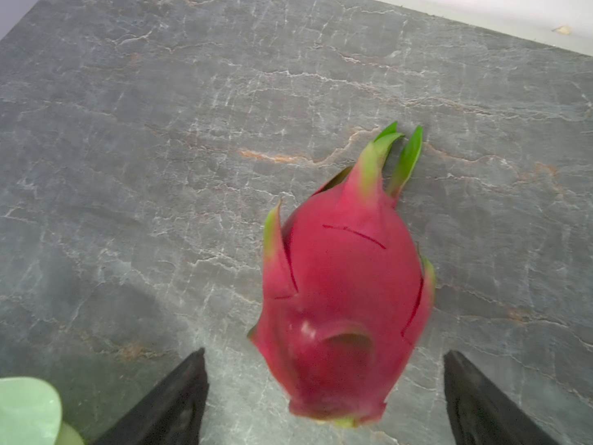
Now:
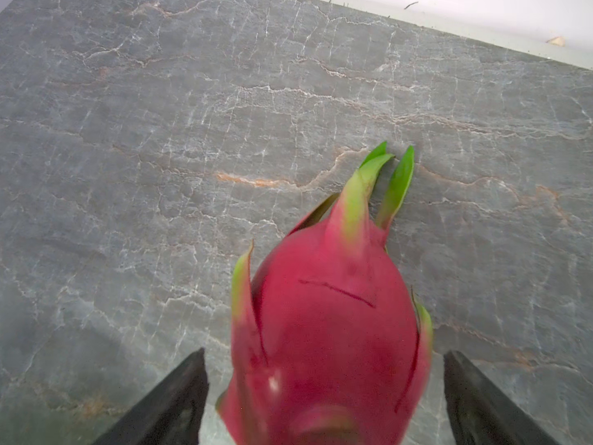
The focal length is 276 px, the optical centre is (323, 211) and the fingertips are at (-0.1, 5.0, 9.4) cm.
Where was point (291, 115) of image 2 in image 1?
[308, 98]
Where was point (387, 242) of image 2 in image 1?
[396, 210]
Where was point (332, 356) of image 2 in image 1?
[350, 284]
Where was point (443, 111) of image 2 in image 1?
[450, 95]
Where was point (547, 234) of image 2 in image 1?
[544, 207]
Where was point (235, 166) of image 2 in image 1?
[257, 144]
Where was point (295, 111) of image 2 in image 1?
[312, 94]
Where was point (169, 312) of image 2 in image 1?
[198, 271]
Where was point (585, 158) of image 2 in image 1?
[583, 138]
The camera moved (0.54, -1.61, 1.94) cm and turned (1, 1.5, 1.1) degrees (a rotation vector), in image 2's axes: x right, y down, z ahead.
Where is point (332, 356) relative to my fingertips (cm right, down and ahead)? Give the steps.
Same point in image 1: (350, 284)
Lens distortion: small
With the camera's turn undone = (350, 284) rotated by (-1, -1.5, -1.1) degrees = (344, 289)
Disparity in y = 289 - 356 = -67 px
Pixels from centre = 289 - 211 = 78 px
Depth = (focal length × move down - pixels from centre × move ahead) / disparity = (276 × (-1.61) - 78 × 1.94) / (-67) = (-444.36 - 151.32) / (-67) = -595.68 / (-67) = 8.9 cm
Right of the camera ≈ 0.3 cm
Down from the camera ≈ 4.4 cm
From the fingertips = (right, down, depth) - fingertips = (0.3, 4.4, 8.9) - (-0.1, 5.0, 9.4) = (0.4, -0.6, -0.5) cm
Would closing now pinch that exact spot? yes
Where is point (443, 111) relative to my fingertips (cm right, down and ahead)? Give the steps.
Same point in image 1: (450, 95)
Lens distortion: small
With the camera's turn undone = (450, 95) rotated by (-1, -1.5, -1.1) degrees = (438, 100)
Disparity in y = 100 - 111 = -11 px
Pixels from centre = 100 - 211 = -111 px
Depth = (focal length × move down - pixels from centre × move ahead) / disparity = (276 × (-1.61) - (-111) × 1.94) / (-11) = (-444.36 - (-215.34)) / (-11) = -229.02 / (-11) = 20.8 cm
Right of the camera ≈ 9.0 cm
Down from the camera ≈ -7.0 cm
From the fingertips = (right, down, depth) - fingertips = (9.0, -7.0, 20.8) - (-0.1, 5.0, 9.4) = (9.1, -12.0, 11.4) cm
Would closing now pinch that exact spot? no
